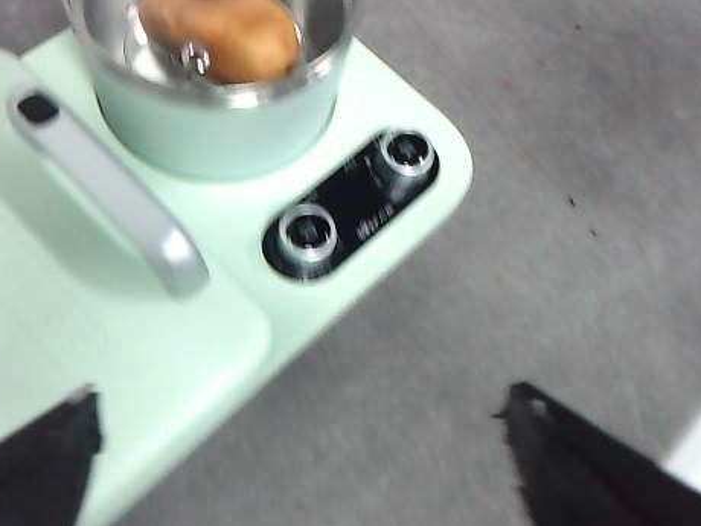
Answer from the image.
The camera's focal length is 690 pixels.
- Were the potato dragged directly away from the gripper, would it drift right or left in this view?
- Left
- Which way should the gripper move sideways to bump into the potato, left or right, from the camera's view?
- Left
